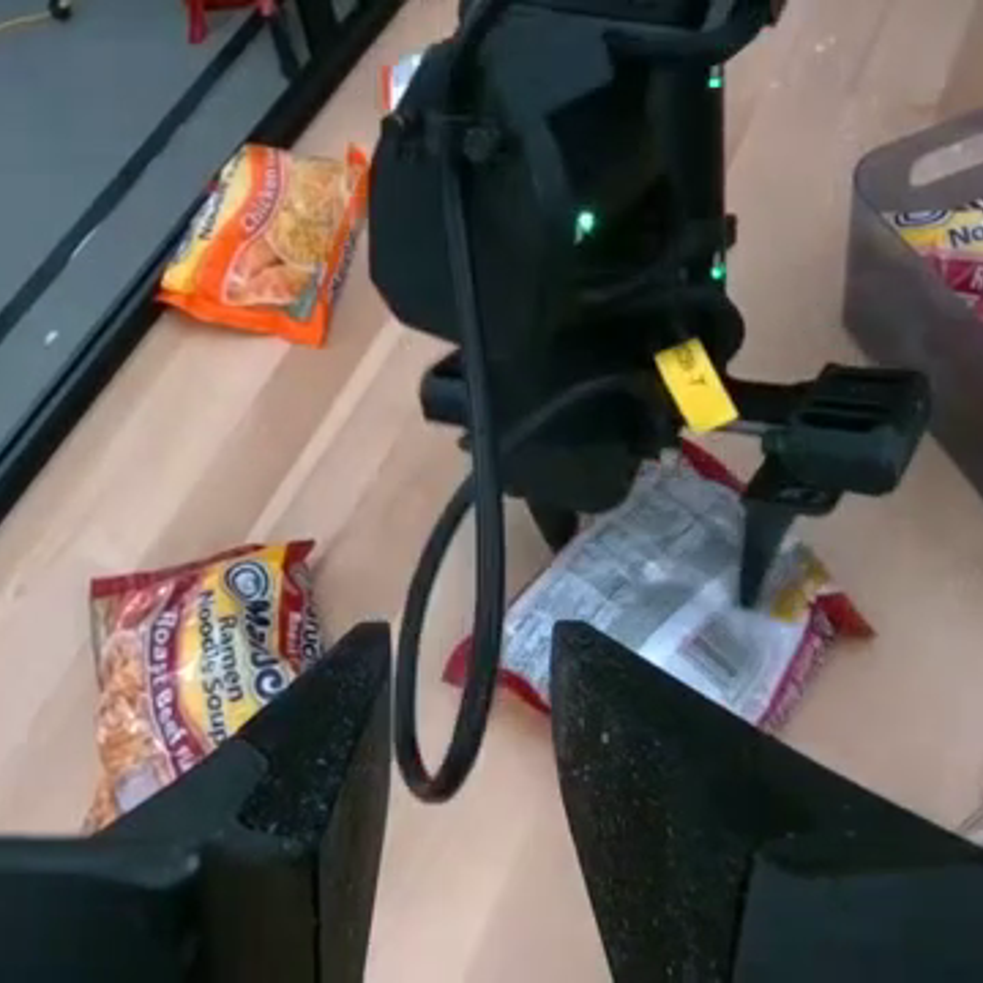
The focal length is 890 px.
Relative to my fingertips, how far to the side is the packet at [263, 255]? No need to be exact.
8 cm to the left.
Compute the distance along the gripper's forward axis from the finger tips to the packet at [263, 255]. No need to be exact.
44 cm.
